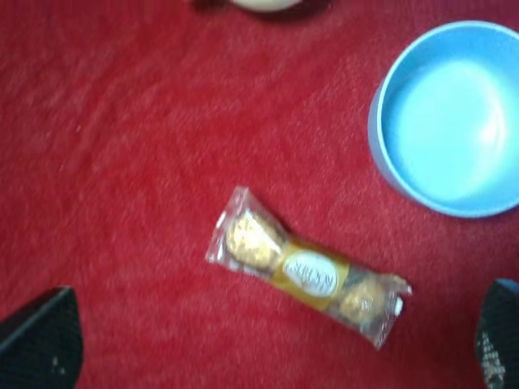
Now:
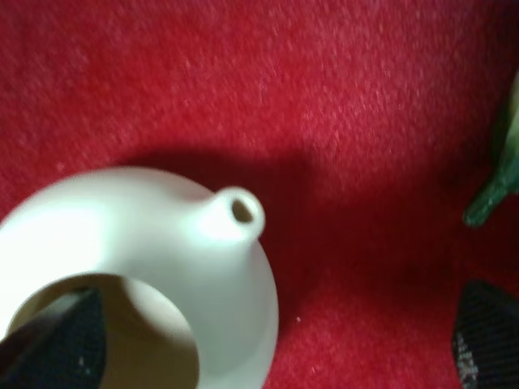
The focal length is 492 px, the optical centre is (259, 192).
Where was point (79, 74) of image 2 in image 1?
out of view
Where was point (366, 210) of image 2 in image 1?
out of view
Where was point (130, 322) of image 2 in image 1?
out of view
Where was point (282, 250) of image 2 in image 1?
out of view
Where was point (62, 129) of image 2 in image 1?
out of view
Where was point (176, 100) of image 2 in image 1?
out of view
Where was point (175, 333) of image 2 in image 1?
out of view
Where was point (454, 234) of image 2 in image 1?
out of view
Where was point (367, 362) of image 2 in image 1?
[355, 45]
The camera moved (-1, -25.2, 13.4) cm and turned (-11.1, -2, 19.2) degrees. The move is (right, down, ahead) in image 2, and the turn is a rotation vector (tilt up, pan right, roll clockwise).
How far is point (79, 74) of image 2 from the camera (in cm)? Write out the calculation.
In image 1: out of view, so can't triangulate
Depth ≈ 16.7 cm
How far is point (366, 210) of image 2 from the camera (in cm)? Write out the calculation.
In image 1: out of view, so can't triangulate
Depth ≈ 17.7 cm
